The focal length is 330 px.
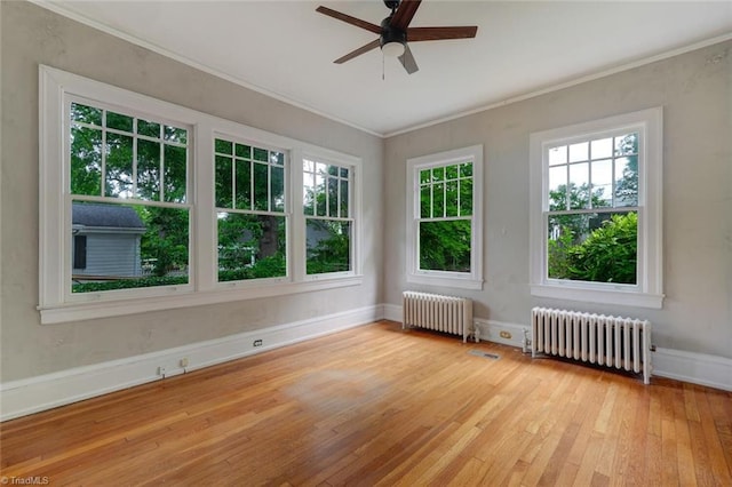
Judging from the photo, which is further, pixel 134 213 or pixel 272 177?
pixel 272 177

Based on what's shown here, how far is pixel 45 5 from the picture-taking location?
98.4 inches

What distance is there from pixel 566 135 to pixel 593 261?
144 centimetres

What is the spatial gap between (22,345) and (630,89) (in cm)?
583

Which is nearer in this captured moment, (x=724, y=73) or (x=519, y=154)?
(x=724, y=73)

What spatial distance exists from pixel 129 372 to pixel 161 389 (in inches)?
13.1

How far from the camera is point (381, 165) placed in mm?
5480

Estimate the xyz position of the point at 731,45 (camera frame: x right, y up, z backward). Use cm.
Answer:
(320, 174, -287)

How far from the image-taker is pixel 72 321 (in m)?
2.64

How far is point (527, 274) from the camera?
13.1 feet

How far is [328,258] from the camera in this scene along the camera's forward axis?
475 centimetres

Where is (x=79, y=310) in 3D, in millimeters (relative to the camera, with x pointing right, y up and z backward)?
(-2335, -545, -2664)

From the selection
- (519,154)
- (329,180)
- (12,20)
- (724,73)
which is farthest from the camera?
(329,180)

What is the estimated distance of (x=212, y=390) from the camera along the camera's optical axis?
9.39ft

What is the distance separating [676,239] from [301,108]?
4.34 meters

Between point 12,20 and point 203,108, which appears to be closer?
point 12,20

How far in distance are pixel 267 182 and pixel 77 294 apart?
210cm

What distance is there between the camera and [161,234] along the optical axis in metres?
3.18

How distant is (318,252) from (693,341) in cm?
410

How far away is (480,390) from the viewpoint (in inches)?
113

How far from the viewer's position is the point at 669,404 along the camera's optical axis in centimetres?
263

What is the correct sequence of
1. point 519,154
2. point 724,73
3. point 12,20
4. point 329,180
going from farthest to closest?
point 329,180 > point 519,154 > point 724,73 > point 12,20

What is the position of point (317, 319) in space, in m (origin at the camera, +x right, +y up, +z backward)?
(-0.66, -1.03, -4.44)
